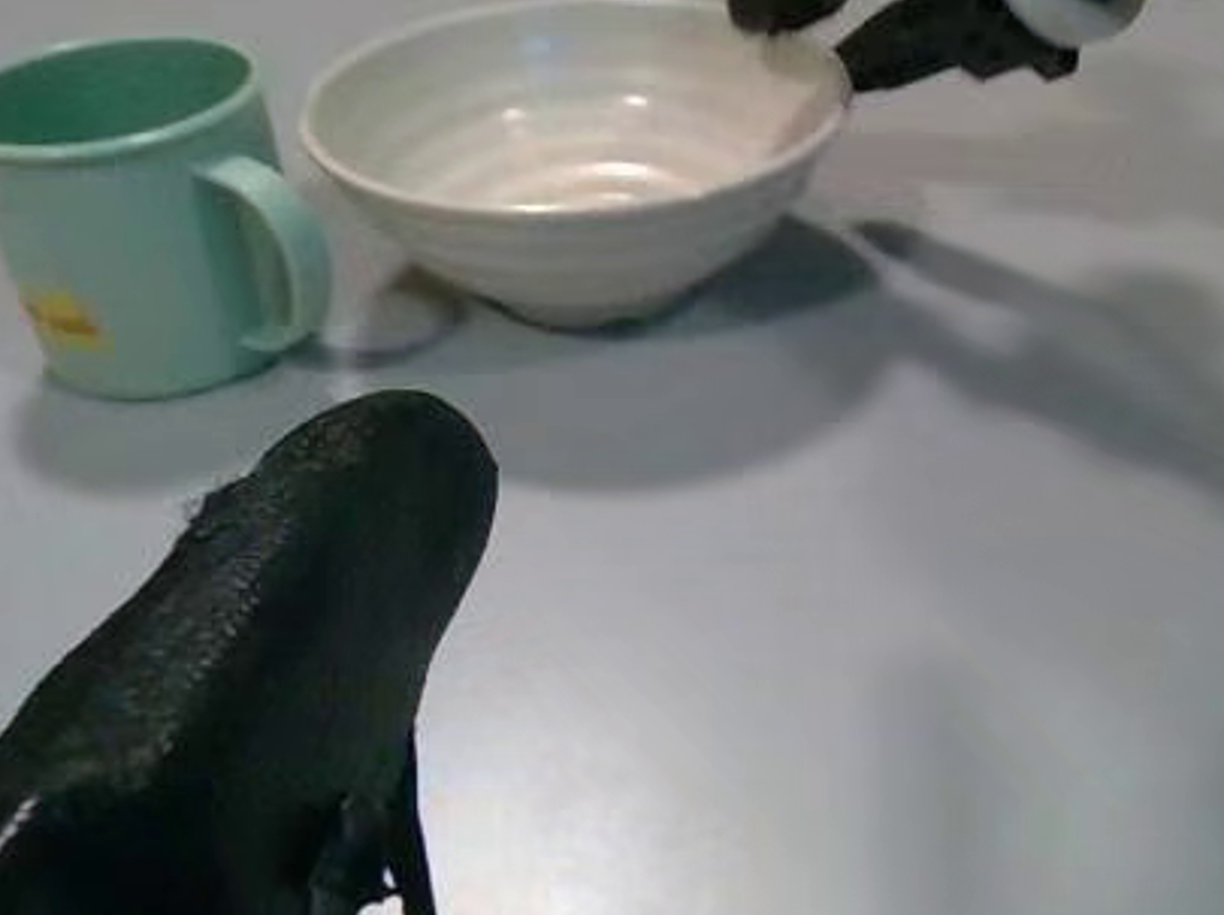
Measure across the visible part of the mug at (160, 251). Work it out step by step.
Actual size: about 10.7 cm
Edge pixels: (75, 47), (217, 387)
Size in pixels = sqrt((217 - 75)^2 + (387 - 47)^2) = 368 px
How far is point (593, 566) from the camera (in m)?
0.289
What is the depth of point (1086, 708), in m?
0.253
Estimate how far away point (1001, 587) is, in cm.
28.1
